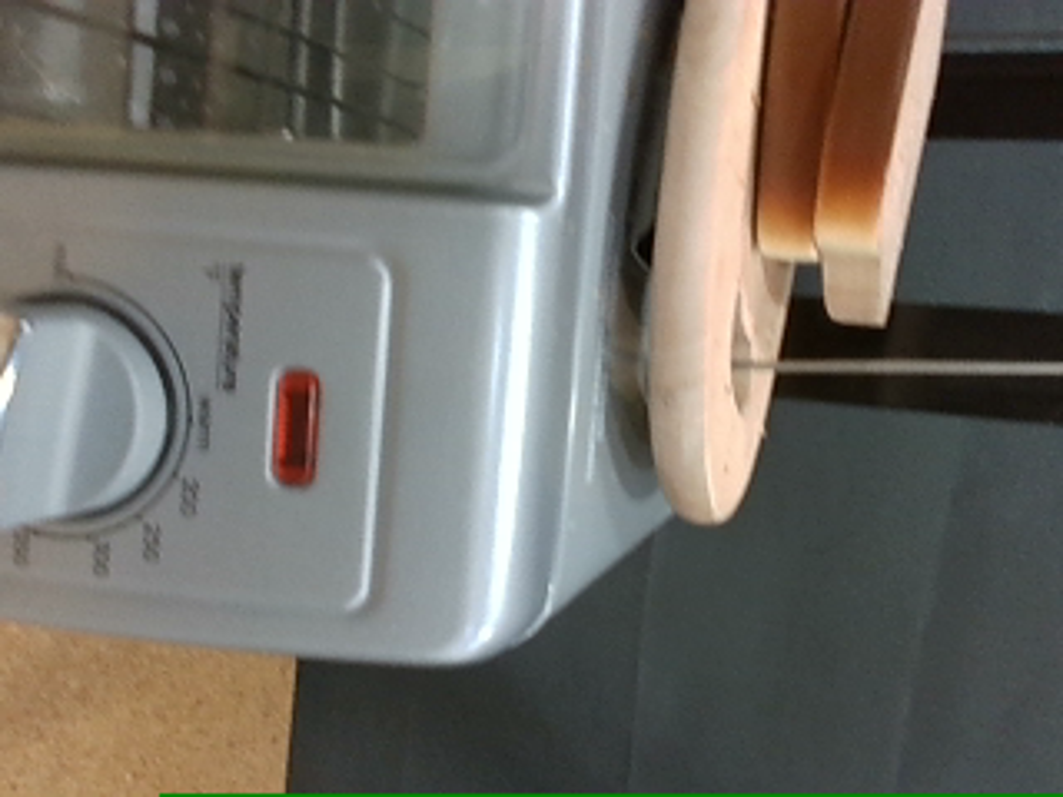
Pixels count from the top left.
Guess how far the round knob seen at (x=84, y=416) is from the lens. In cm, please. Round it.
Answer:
16 centimetres
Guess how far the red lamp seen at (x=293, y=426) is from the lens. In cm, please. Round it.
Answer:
16 centimetres
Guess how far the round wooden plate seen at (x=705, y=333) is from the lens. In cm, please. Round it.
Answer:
17 centimetres
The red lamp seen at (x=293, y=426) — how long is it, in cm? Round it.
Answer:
2 centimetres
